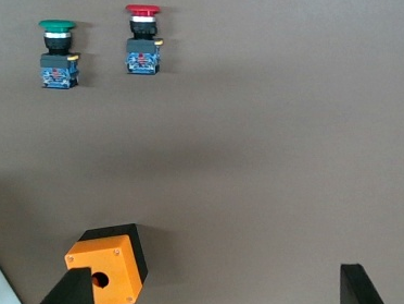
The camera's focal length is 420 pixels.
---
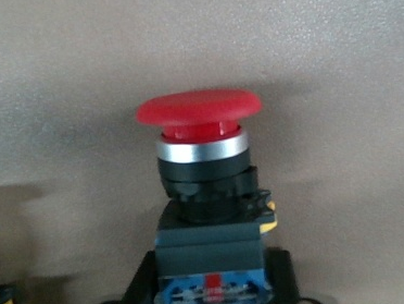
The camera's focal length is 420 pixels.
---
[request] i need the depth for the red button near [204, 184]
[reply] The z-distance from the camera to the red button near [204, 184] is 12.9 centimeters.
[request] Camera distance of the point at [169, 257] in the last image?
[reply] The depth of the point at [169, 257] in the last image is 13.3 centimeters.
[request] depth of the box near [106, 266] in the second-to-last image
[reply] From where the picture was taken, the box near [106, 266] in the second-to-last image is about 53.0 centimeters away.
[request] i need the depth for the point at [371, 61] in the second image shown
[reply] The point at [371, 61] in the second image shown sits 14.1 centimeters from the camera.
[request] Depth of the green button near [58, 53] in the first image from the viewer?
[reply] Looking through the camera, the green button near [58, 53] in the first image is about 50.0 centimeters away.
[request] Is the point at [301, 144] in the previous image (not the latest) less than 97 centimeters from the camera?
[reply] yes
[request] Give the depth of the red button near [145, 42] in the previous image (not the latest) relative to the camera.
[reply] Relative to the camera, the red button near [145, 42] in the previous image (not the latest) sits at a depth of 47.9 centimeters.
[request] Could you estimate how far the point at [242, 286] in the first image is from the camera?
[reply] The estimated depth of the point at [242, 286] in the first image from the camera is 58.8 centimeters.
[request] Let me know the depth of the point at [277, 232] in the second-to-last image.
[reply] Seen from the camera, the point at [277, 232] in the second-to-last image lies at a depth of 55.7 centimeters.
